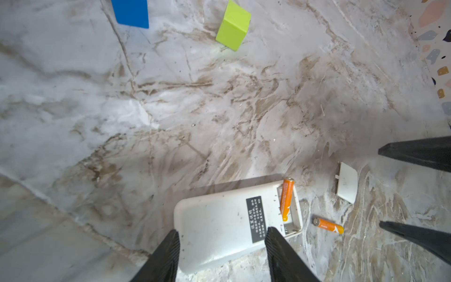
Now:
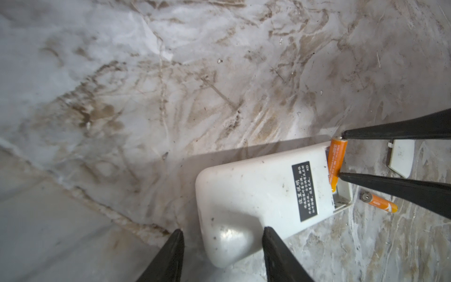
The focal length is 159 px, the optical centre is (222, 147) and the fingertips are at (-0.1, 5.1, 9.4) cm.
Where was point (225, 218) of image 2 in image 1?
[191, 236]
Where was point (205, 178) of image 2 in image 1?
[179, 207]
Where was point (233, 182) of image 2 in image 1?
[199, 210]
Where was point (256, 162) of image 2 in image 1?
[218, 196]
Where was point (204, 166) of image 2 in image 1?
[179, 200]
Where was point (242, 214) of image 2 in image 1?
[204, 234]
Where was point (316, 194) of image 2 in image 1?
[266, 221]
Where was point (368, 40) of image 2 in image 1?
[313, 96]
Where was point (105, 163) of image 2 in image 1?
[108, 205]
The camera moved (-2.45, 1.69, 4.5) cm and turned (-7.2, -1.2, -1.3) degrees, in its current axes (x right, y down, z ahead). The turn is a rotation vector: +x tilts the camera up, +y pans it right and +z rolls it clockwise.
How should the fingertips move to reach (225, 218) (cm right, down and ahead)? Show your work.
Same point in image 1: (191, 236)
Lens distortion: small
Without the rotation = (191, 236) rotated by (7.2, 1.2, 1.3) degrees = (194, 210)
Shift in x = 194 − 225 = -31 px
Pixels from centre = 194 − 222 = -28 px
Depth = (focal length × move right − pixels from centre × move ahead) ÷ shift = (159 × (-2.45) − (-28) × 4.5) ÷ (-31) = (-389.55 − (-126)) ÷ (-31) = -263.55 ÷ (-31) = 8.5 cm
Right of the camera ≈ 0.2 cm
Down from the camera ≈ 3.5 cm
From the fingertips = (right, down, depth) − fingertips = (0.2, 3.5, 8.5) − (-0.1, 5.1, 9.4) = (0.3, -1.6, -0.9) cm
Between the fingers? maybe
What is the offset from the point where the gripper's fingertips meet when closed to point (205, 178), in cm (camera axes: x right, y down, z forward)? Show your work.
Same point in image 1: (179, 207)
Lens distortion: small
Without the rotation = (179, 207) rotated by (7.2, 1.2, 1.3) degrees = (183, 184)
Shift in x = 183 − 205 = -22 px
Pixels from centre = 183 − 222 = -39 px
Depth = (focal length × move right − pixels from centre × move ahead) ÷ shift = (159 × (-2.45) − (-39) × 4.5) ÷ (-22) = (-389.55 − (-175.5)) ÷ (-22) = -214.05 ÷ (-22) = 9.7 cm
Right of the camera = (x − centre x) × depth ÷ focal length = (205 − 222) × 9.7 ÷ 159 = -1.0 cm
Down from the camera = (y − centre y) × depth ÷ focal length = (178 − 147) × 9.7 ÷ 159 = 1.9 cm
From the fingertips = (right, down, depth) − fingertips = (-1.0, 1.9, 9.7) − (-0.1, 5.1, 9.4) = (-0.9, -3.2, 0.3) cm
Between the fingers? no
